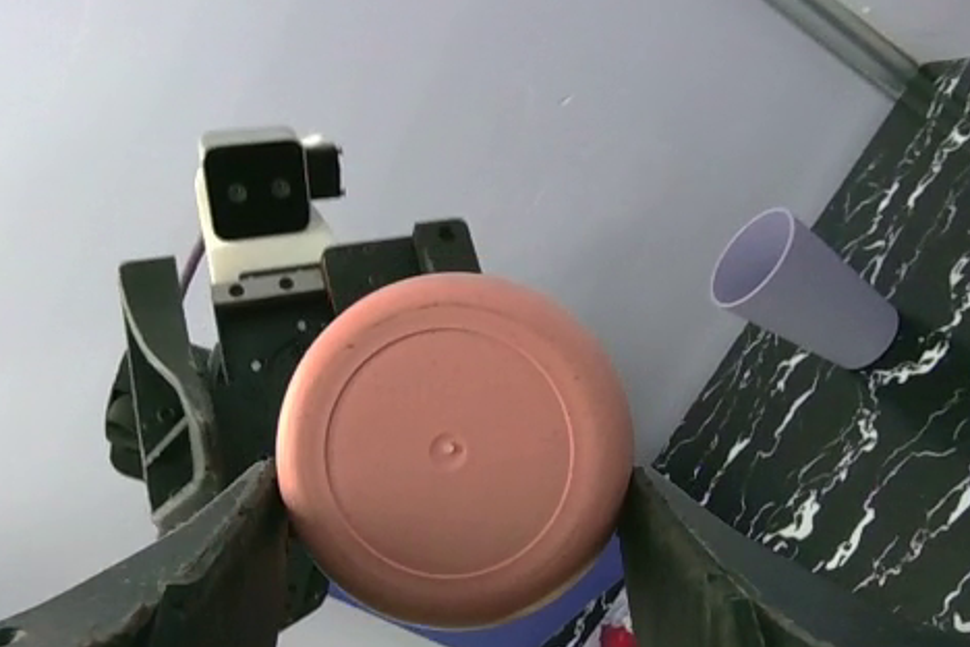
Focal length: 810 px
Taking its longest dimension, the lilac tumbler measures about 14.3 cm.
For the lilac tumbler, the width is 7.4 cm.
